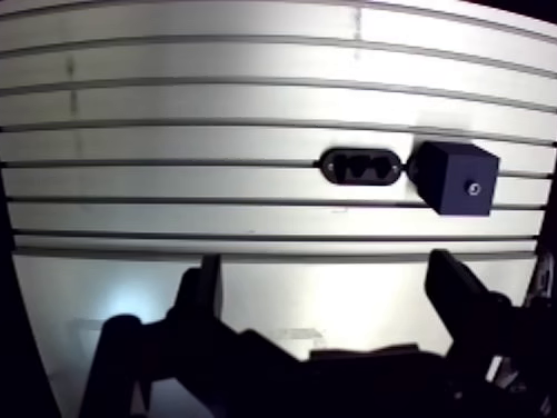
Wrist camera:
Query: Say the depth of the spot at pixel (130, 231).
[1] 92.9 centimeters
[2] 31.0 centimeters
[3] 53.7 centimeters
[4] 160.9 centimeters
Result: [3]
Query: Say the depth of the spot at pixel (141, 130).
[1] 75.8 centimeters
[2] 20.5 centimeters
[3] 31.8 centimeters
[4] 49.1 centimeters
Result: [4]
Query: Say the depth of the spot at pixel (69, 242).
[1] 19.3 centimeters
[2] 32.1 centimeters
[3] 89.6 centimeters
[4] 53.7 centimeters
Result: [4]
